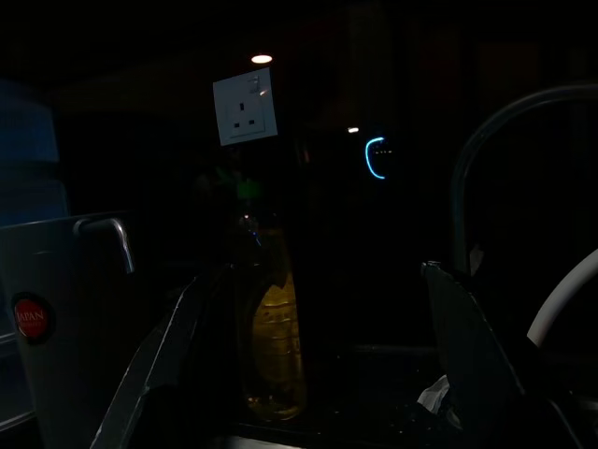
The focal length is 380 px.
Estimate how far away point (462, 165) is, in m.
0.320
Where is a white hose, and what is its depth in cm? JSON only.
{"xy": [572, 281], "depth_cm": 28.3}
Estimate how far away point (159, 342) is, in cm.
7.1
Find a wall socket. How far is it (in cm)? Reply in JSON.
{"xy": [244, 103], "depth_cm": 46.4}
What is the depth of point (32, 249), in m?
0.347
